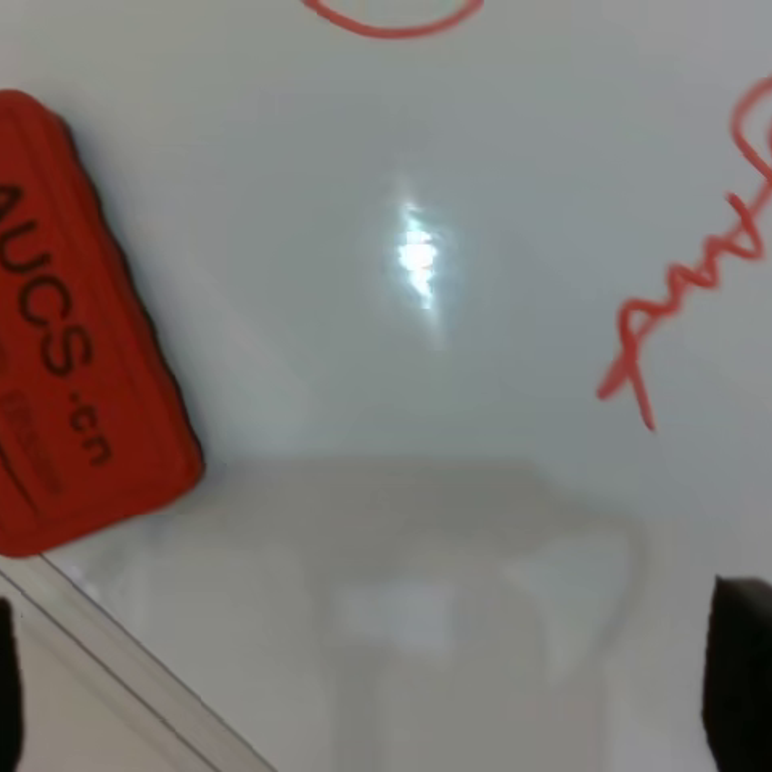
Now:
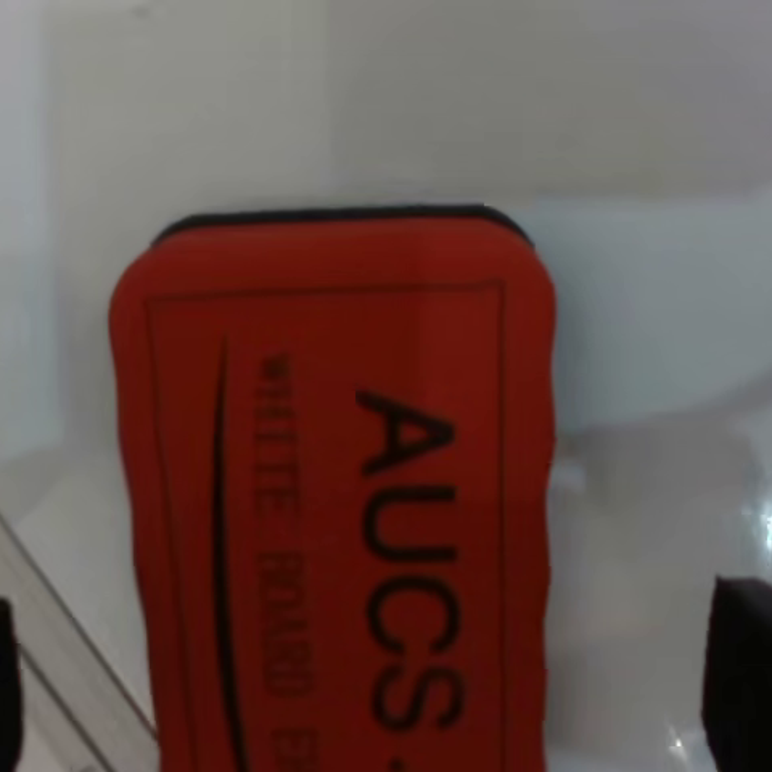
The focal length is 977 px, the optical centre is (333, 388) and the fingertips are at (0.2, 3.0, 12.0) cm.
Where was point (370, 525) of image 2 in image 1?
[2, 257]
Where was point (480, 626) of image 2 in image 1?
[81, 294]
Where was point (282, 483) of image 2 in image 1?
out of view
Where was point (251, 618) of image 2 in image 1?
out of view
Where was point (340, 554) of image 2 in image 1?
out of view
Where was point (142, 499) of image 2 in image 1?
out of view
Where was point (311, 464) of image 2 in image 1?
out of view
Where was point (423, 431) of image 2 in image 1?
[7, 195]
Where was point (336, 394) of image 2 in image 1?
out of view
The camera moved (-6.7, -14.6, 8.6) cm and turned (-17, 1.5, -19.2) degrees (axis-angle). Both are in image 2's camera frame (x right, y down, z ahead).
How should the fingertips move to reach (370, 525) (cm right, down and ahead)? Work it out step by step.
In image 1: (2, 257)
Lens distortion: small
Corrected for the turn = (2, 257) rotated by (17, -1.5, 19.2) degrees = (57, -181)
Disparity in y = -181 - 525 = -706 px
Pixels from centre = -181 - 388 = -569 px
Depth = (focal length * move down - pixels from centre * move ahead) / disparity = (977 * (-14.6) - (-569) * 8.6) / (-706) = (-14264.2 - (-4893.4)) / (-706) = -9370.8 / (-706) = 13.3 cm
Right of the camera = (x - centre x) * depth / focal length = (370 - 333) * 13.3 / 977 = 0.5 cm
Down from the camera = (y - centre y) * depth / focal length = (525 - 388) * 13.3 / 977 = 1.9 cm
Offset = (right, down, depth) - fingertips = (0.5, 1.9, 13.3) - (0.2, 3.0, 12.0) = (0.3, -1.1, 1.3) cm
Between the fingers? no
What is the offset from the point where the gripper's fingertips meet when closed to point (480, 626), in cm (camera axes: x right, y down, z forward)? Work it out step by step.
In image 1: (81, 294)
Lens distortion: small
Corrected for the turn = (81, 294) rotated by (17, -1.5, 19.2) degrees = (131, -106)
Disparity in y = -106 - 626 = -732 px
Pixels from centre = -106 - 388 = -494 px
Depth = (focal length * move down - pixels from centre * move ahead) / disparity = (977 * (-14.6) - (-494) * 8.6) / (-732) = (-14264.2 - (-4248.4)) / (-732) = -10015.8 / (-732) = 13.7 cm
Right of the camera = (x - centre x) * depth / focal length = (480 - 333) * 13.7 / 977 = 2.1 cm
Down from the camera = (y - centre y) * depth / focal length = (626 - 388) * 13.7 / 977 = 3.3 cm
Offset = (right, down, depth) - fingertips = (2.1, 3.3, 13.7) - (0.2, 3.0, 12.0) = (1.9, 0.3, 1.7) cm
Between the fingers? maybe
